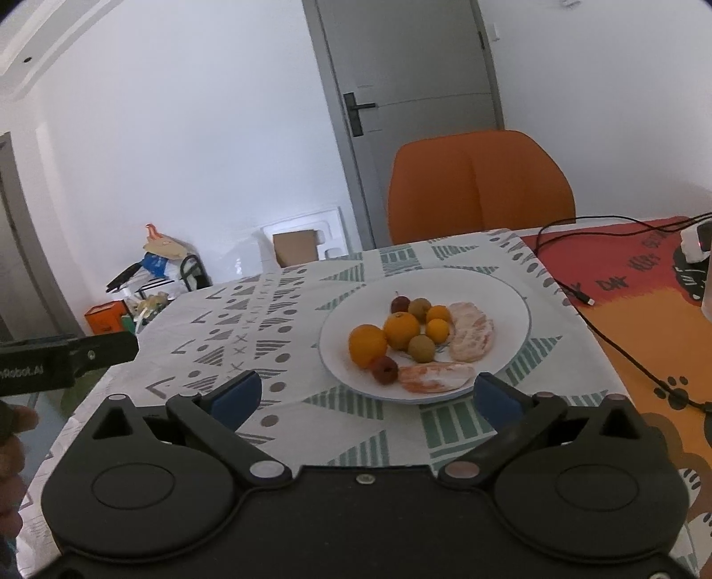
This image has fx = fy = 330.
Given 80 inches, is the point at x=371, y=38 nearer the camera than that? Yes.
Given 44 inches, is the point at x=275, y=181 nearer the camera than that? No.
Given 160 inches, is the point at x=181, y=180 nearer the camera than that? Yes.
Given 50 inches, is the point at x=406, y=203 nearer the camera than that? Yes.
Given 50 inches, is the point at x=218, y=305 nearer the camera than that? Yes.
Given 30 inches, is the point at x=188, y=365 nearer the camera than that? Yes.
